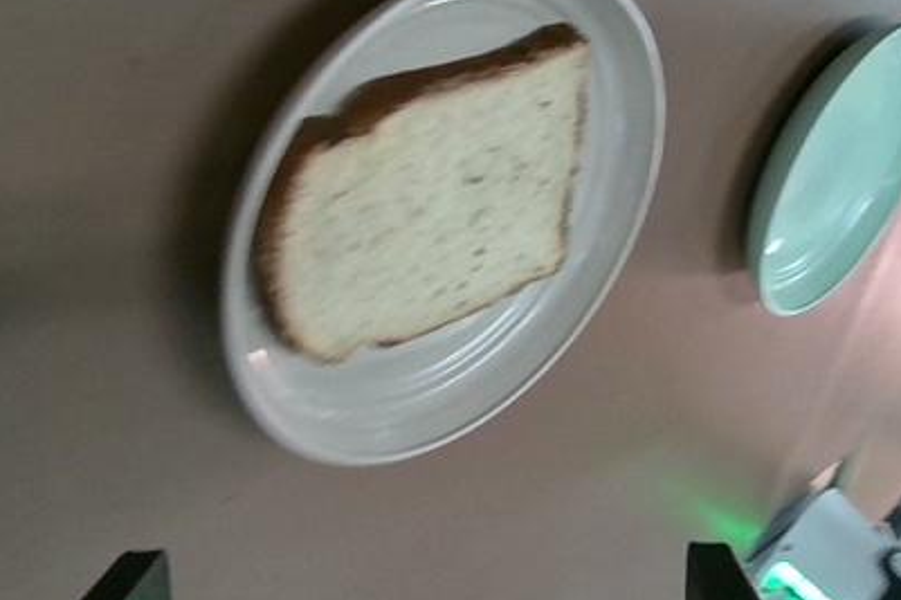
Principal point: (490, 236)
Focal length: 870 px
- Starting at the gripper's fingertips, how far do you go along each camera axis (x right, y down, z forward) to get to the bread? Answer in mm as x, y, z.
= (-11, -75, 138)
